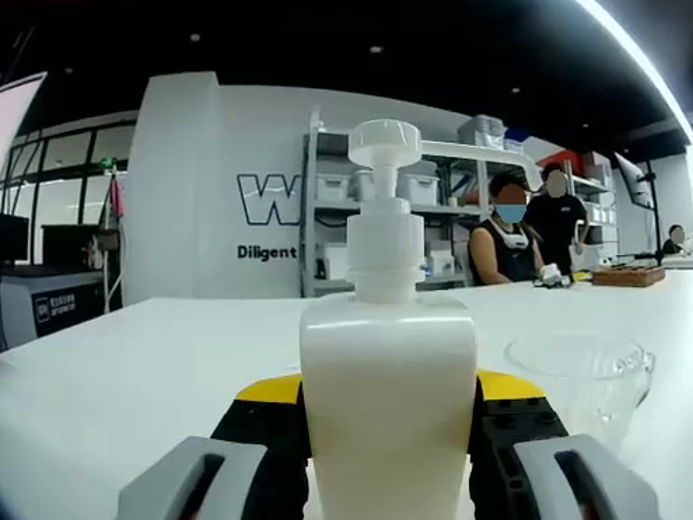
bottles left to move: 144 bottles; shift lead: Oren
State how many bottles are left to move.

There are 144 bottles left to move.

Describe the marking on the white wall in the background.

A large outlined W above the word "Diligent"

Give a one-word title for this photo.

Workshop

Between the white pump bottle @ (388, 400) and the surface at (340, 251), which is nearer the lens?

the white pump bottle @ (388, 400)

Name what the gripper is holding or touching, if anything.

A white pump bottle

